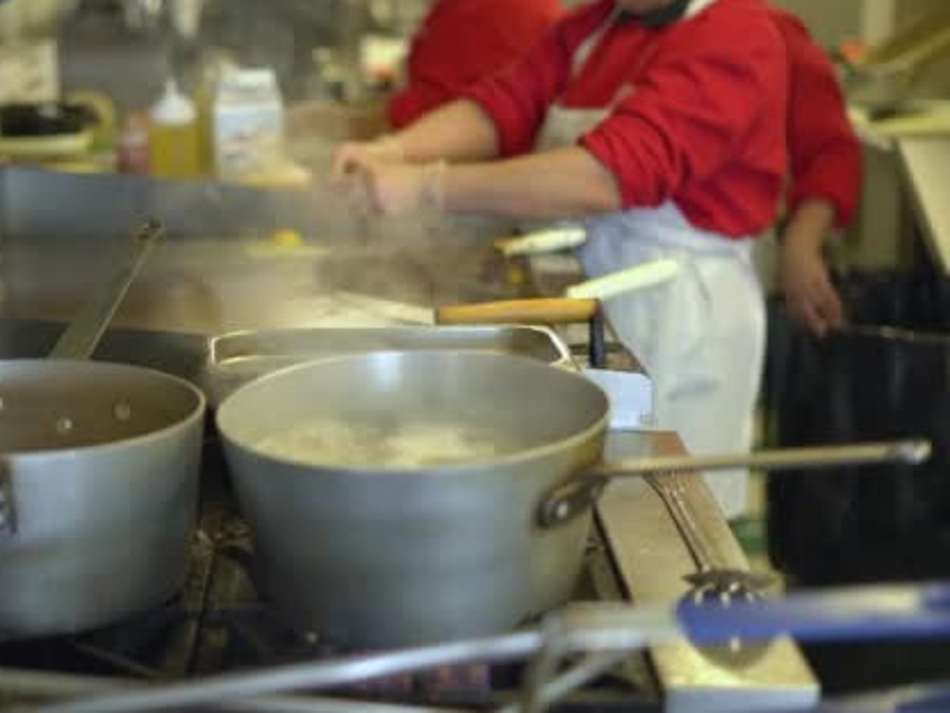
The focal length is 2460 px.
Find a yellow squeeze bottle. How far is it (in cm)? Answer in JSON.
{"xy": [176, 135], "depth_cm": 460.1}
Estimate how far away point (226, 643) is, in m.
2.279
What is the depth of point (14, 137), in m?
4.545
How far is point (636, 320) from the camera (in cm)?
400.2
